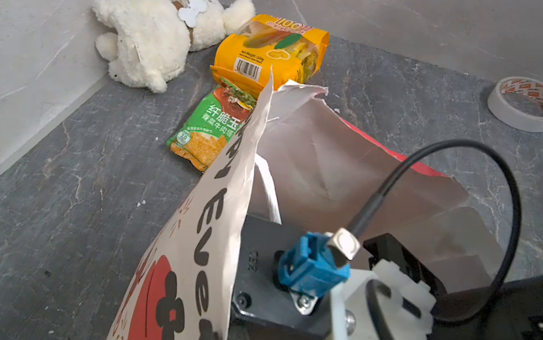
Operator: What depth does the camera see the paper bag at (x=161, y=317) at? Spell it out.
Robot: Five inches
Operator: Say the depth of the spot at (x=313, y=67). Spell it out.
Robot: Twenty-two inches
Operator: Please compute the straight-line distance between the paper bag at (x=161, y=317) and the spot at (x=492, y=179). Spell it out.
Robot: Twenty inches
Operator: The spot at (x=492, y=179) is less than 30 inches from camera, true?
Robot: Yes
